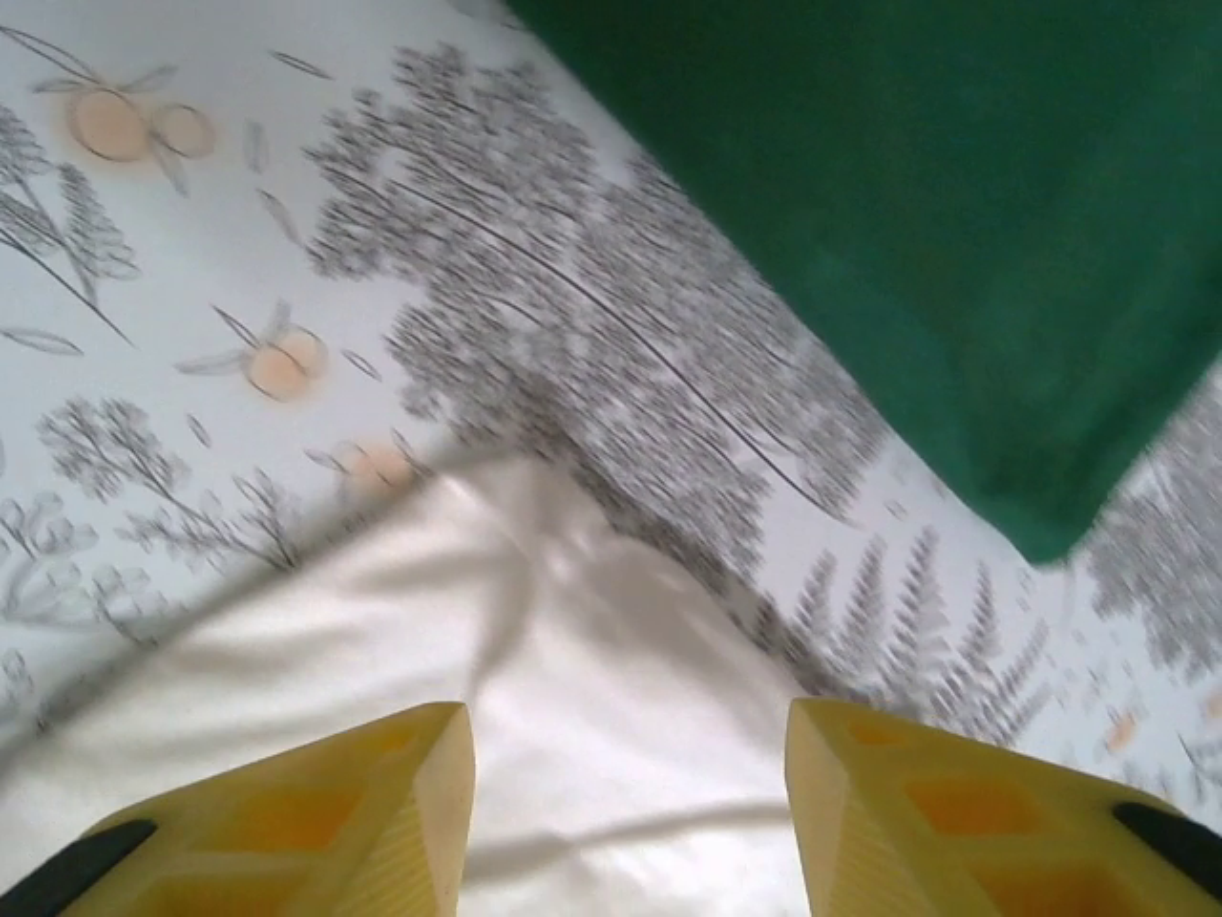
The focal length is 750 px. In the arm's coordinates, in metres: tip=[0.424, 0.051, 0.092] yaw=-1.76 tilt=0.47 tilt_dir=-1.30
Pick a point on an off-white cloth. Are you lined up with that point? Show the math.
Off-white cloth: at (631, 715)
Where the gripper would land: (474, 531)
Offset right in the picture: about 0.039 m
Offset up in the picture: about -0.059 m
Picture right, in the arm's axes = (cos(yaw), sin(yaw)) = (cos(-1.76), sin(-1.76)) = (-0.188, -0.982)
Picture up, in the arm's axes = (-sin(yaw), cos(yaw)) = (0.982, -0.188)
Move = offset right * picture right + offset up * picture up = 0.039 * (-0.188, -0.982) + (-0.059) * (0.982, -0.188) = (-0.065, -0.027) m
Target = tip + move = (0.424, 0.051) + (-0.065, -0.027) = (0.359, 0.024) m
Distance to move = sqrt((-0.065)^2 + (-0.027)^2) = 0.070 m
Lined up (within 0.02 m)? 0.070 >= 0.02, so no
